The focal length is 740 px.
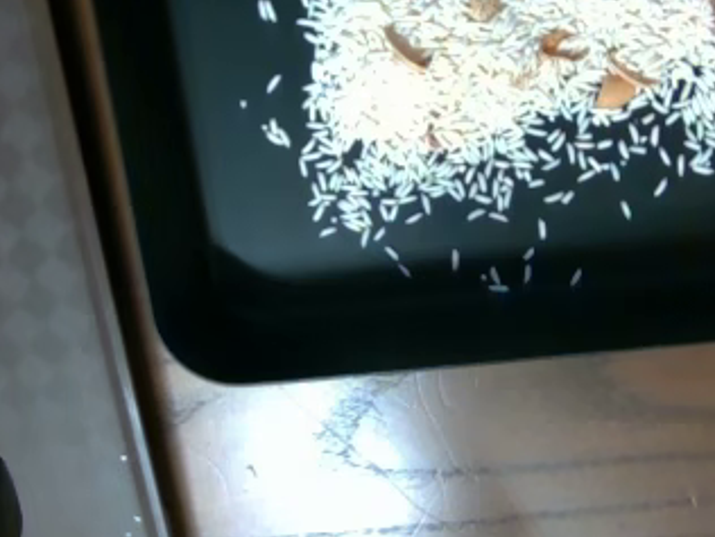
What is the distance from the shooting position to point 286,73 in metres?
0.242

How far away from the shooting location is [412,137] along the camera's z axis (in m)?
0.244

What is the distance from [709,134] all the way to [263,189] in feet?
0.490

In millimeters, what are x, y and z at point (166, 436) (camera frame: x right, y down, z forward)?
(-73, 64, 284)

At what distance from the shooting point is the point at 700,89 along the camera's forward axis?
23.3cm

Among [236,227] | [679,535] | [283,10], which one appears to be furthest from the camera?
[679,535]

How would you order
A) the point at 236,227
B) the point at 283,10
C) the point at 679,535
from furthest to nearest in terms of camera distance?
the point at 679,535
the point at 236,227
the point at 283,10

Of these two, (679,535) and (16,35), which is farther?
(679,535)

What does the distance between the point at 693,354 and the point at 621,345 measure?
5.4cm

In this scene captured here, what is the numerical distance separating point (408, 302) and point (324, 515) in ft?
0.307

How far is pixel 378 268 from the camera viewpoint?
25.9 cm

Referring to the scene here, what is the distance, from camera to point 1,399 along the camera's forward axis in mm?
283

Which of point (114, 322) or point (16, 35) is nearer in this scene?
point (16, 35)

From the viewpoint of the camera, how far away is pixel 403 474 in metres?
0.282

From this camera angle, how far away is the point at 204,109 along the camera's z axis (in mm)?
248

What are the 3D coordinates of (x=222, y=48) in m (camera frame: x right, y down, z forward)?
(-0.045, -0.073, 0.242)

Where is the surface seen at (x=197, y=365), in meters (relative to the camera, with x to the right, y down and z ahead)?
(-0.050, 0.031, 0.233)

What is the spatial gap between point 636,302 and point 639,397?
4.1 cm

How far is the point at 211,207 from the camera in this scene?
0.257m

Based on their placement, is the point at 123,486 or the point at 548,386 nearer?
the point at 548,386

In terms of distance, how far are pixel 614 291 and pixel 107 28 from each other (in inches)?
7.27

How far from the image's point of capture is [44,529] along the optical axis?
0.974ft

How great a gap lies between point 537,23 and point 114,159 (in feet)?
0.493
